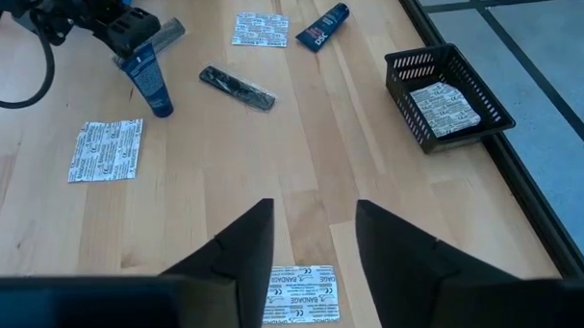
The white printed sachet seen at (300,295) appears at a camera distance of 0.330 meters.
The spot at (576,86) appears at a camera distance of 1.641 meters.
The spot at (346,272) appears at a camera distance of 0.344 meters.
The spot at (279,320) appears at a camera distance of 0.318 meters.
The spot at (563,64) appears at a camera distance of 1.720 meters.
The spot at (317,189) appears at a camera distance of 0.392 meters.
